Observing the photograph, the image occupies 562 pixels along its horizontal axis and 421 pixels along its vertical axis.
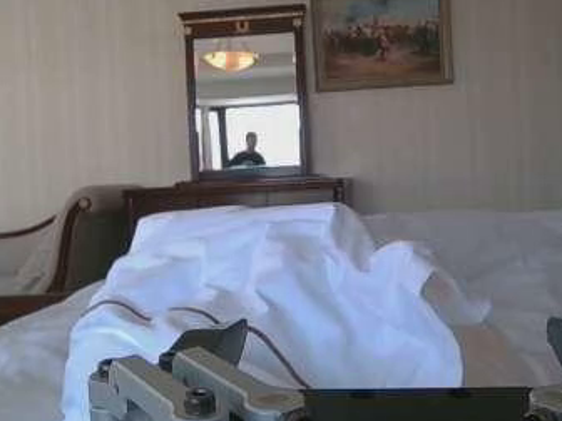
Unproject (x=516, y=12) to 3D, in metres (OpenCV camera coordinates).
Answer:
(1.327, -1.126, 3.554)

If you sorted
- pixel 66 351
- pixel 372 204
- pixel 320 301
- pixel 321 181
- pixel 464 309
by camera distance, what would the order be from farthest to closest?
pixel 372 204, pixel 321 181, pixel 66 351, pixel 320 301, pixel 464 309

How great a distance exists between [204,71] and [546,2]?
78.48 inches

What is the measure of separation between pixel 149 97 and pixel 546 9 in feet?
7.727

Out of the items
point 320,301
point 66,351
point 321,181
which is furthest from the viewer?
point 321,181

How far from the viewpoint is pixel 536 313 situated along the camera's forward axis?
91.7cm

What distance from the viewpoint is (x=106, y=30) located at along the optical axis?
4.008 meters

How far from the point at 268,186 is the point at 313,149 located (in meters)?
0.547

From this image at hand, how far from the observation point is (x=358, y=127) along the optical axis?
3.766 m

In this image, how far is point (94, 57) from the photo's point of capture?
158.73 inches

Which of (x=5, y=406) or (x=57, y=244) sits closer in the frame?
(x=5, y=406)

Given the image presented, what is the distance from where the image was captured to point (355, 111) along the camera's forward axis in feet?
12.350

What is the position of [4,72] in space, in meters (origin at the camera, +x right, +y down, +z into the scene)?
(-1.655, -0.838, 4.142)

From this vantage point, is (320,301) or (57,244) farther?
(57,244)

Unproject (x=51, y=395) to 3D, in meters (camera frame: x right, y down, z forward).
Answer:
(-0.304, 0.246, 0.932)

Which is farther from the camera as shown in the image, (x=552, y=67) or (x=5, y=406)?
(x=552, y=67)

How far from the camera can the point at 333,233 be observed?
0.608m

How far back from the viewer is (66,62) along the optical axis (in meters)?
4.066

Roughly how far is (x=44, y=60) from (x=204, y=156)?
114.8 cm

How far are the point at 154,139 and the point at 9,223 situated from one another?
103.5 centimetres

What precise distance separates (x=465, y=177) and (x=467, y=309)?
3.291 meters

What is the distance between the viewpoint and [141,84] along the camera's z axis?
157.04 inches

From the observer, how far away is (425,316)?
48.9 centimetres
